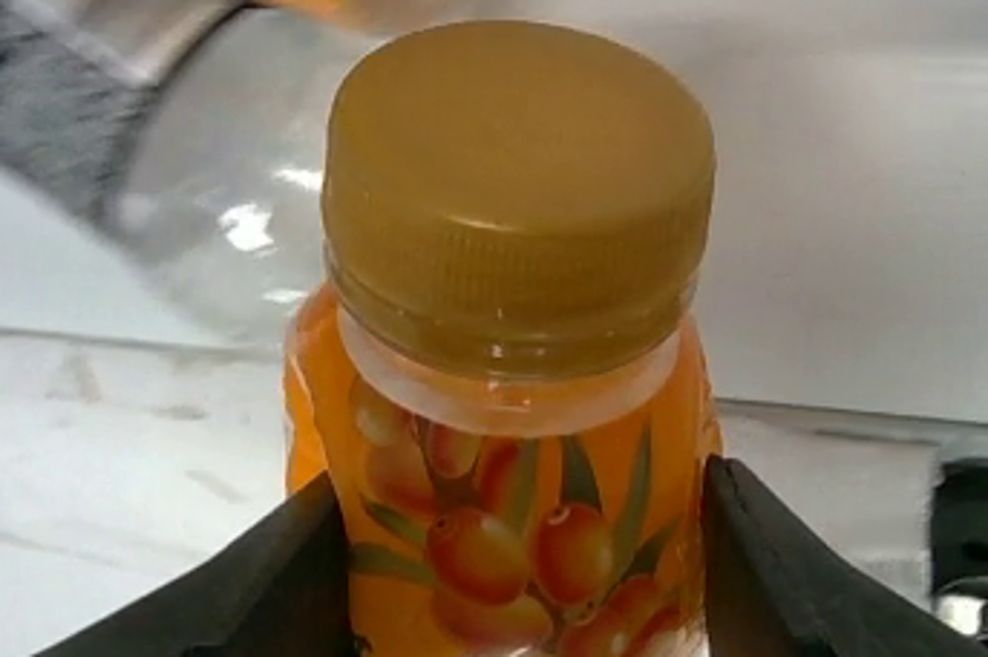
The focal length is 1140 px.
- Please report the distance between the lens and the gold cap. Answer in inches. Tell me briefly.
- The depth at the gold cap is 4 inches.
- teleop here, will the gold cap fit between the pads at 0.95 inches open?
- No.
